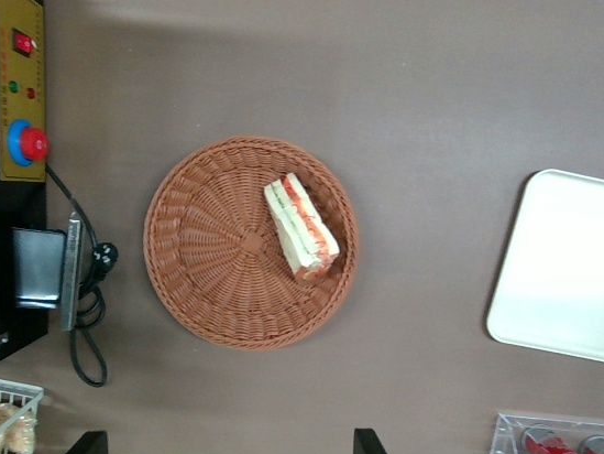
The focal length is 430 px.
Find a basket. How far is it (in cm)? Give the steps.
Location: (212, 237)
Opposite edges: (143, 243), (358, 243)
Apparent size = 358 - 143 = 215 px
True size ≈ 29.3 cm
Distance = focal length · true size / apparent size = 430 · 29.3 / 215 = 58.6 cm
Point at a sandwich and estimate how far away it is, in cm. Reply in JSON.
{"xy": [300, 227], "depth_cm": 52.4}
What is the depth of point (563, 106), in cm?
59.7
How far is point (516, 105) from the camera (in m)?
0.597
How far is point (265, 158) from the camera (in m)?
0.579
